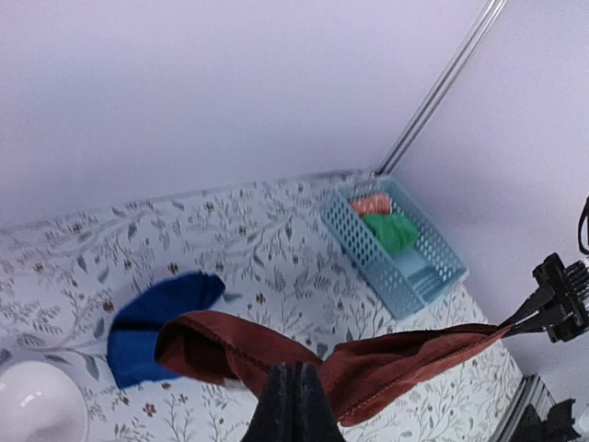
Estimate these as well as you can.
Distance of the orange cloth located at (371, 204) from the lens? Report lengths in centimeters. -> 64.2
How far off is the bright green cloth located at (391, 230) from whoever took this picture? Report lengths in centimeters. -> 59.4
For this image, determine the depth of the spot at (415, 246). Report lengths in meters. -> 0.690
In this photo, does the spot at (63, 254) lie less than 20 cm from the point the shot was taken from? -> no
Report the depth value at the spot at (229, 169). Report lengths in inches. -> 22.4
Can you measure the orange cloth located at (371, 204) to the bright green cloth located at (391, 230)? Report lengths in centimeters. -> 7.7
